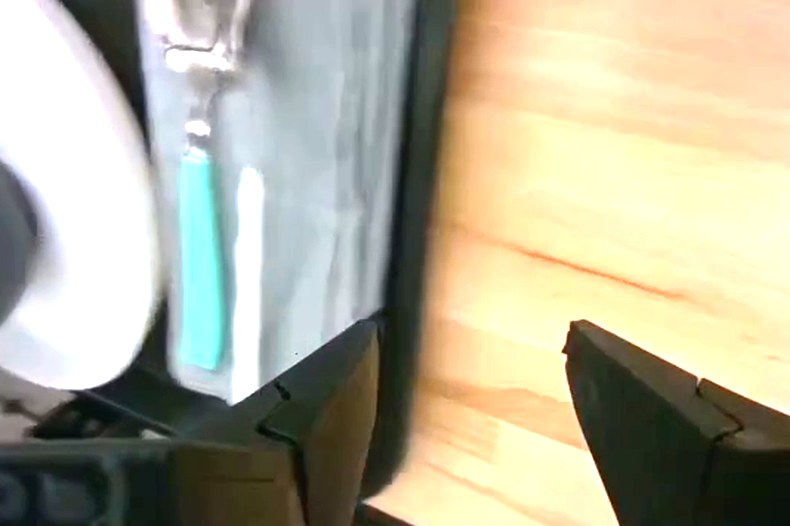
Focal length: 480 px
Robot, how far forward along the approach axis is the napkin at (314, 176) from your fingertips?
3.8in

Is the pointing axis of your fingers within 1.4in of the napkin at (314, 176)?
no

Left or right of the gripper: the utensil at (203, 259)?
left

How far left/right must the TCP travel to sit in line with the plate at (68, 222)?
8.6in left

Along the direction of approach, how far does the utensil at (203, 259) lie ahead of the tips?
4.7in

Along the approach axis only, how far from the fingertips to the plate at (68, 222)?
6.4in

